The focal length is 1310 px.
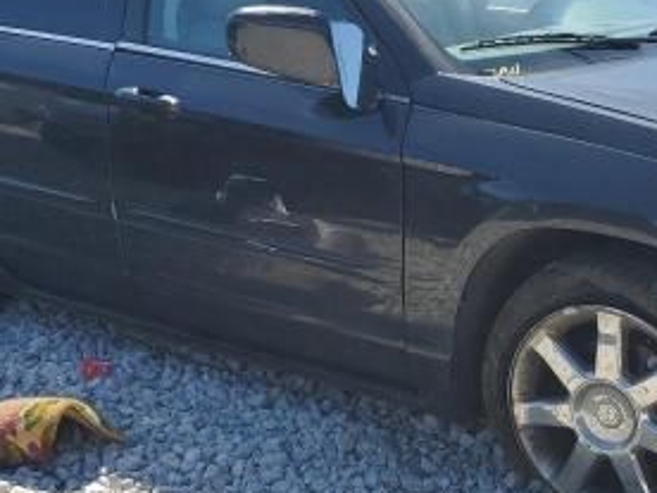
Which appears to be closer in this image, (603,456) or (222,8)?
(603,456)

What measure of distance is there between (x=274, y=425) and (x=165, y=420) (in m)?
0.37

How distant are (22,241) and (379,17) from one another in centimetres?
177

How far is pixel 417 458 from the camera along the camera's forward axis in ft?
12.9

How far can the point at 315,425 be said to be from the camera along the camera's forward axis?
4179mm

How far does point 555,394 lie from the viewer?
11.4ft

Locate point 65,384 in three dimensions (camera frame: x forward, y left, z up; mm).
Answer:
(4702, 901, -478)

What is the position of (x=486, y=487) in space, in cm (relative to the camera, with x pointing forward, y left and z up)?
(372, -45, -69)

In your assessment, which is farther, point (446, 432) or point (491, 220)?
point (446, 432)

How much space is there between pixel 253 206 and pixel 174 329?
2.18 ft

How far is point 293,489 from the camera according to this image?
12.5 feet

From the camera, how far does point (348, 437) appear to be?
4087 millimetres

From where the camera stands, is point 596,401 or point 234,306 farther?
point 234,306

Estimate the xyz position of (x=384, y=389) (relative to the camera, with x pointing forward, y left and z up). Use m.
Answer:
(3.81, -0.16, -0.41)

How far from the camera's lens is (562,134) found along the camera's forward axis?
3282 mm

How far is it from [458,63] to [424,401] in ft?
3.13

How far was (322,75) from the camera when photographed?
3.66 meters

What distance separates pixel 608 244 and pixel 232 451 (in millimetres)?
1403

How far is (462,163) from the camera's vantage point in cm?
344

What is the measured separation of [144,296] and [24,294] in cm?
79

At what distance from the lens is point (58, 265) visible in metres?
4.71
